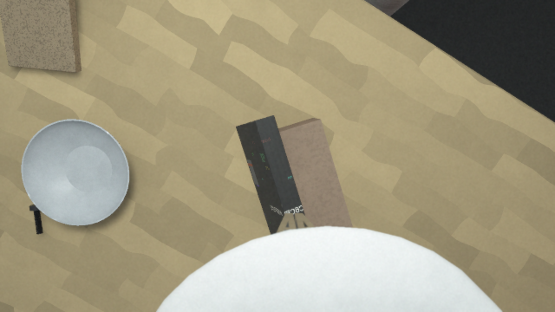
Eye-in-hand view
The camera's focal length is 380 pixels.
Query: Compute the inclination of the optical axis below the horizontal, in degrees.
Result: 83°
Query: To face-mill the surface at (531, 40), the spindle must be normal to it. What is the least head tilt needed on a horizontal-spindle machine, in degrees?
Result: 90°
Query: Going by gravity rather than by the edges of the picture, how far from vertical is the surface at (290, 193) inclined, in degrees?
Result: 72°
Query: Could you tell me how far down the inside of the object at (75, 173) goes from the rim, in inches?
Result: 1 inch
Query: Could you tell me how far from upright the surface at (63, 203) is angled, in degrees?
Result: 50°
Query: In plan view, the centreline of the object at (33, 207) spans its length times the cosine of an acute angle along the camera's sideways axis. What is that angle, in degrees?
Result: 87°
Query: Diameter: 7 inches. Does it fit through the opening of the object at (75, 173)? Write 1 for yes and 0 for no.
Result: 0
